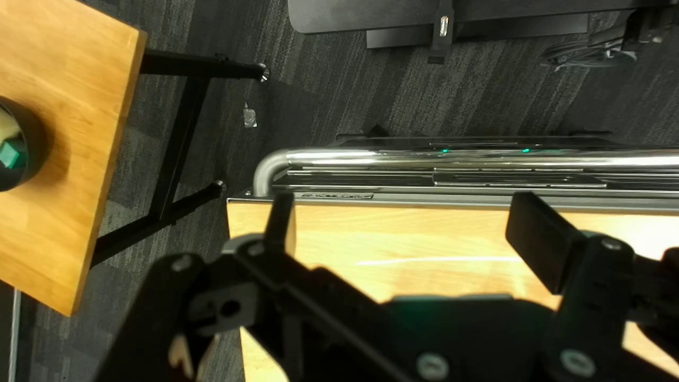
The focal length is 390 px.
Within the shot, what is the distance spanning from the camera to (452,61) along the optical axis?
3.803ft

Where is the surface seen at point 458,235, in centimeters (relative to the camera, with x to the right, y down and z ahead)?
(13.6, 4.9, 44.9)

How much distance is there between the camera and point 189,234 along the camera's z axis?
5.092ft

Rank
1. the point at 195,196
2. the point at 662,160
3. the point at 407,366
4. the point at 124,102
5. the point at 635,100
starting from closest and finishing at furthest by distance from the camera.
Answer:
the point at 407,366 → the point at 662,160 → the point at 124,102 → the point at 635,100 → the point at 195,196

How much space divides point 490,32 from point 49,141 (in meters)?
1.031

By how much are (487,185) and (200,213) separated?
50.33 inches

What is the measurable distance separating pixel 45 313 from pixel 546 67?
7.591 ft

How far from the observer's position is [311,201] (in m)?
0.480

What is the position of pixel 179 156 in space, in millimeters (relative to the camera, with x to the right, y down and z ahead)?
(-442, -99, 1072)

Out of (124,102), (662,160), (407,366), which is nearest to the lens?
(407,366)

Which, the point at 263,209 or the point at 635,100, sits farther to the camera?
the point at 635,100

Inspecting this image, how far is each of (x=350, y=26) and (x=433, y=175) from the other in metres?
0.203

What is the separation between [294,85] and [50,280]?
85.1 centimetres

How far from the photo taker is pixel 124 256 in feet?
5.436

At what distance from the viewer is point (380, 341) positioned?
74mm

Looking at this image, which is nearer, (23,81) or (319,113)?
(23,81)

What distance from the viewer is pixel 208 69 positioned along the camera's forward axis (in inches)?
37.69

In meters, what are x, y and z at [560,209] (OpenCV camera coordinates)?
(0.235, 0.018, 0.415)

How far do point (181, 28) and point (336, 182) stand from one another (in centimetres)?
113.1

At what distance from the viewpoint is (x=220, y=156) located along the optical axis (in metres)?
1.414

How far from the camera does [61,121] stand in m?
0.680

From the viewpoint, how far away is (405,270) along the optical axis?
48.3cm

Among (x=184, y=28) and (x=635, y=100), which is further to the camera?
(x=184, y=28)
